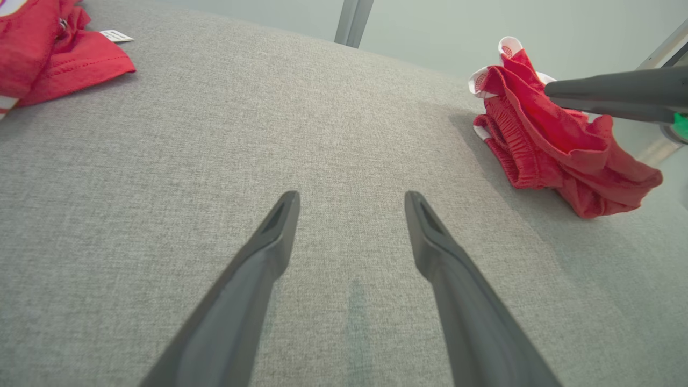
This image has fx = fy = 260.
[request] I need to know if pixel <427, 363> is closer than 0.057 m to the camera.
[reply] No.
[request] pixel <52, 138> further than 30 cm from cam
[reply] No.
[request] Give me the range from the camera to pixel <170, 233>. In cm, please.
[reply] 13.5 cm.
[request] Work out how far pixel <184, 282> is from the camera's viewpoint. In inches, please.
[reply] 4.9 in.
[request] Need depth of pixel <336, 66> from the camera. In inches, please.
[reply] 11.9 in.
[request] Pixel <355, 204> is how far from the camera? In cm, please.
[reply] 17.8 cm.
